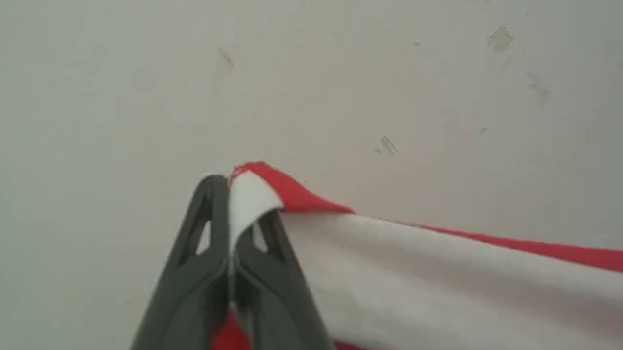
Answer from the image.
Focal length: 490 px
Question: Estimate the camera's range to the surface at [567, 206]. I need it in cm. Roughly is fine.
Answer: It's 37 cm away.

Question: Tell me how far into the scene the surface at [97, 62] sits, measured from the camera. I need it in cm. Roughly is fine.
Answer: The camera is 28 cm from the surface at [97, 62].

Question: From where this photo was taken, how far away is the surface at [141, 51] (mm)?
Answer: The depth is 288 mm.

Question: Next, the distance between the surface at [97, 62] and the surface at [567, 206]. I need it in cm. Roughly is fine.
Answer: I get 33 cm.

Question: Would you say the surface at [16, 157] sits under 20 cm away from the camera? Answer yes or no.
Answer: No.

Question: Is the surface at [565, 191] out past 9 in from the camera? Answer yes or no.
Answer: Yes.

